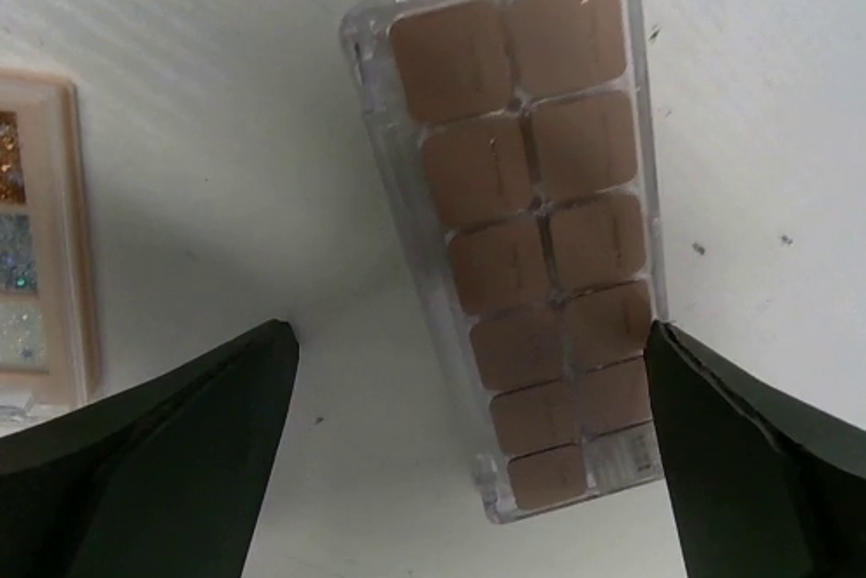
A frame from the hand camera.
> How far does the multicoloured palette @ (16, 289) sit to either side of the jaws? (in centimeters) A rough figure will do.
left by 9 cm
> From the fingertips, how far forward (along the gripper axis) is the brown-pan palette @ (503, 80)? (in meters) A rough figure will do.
approximately 0.02 m
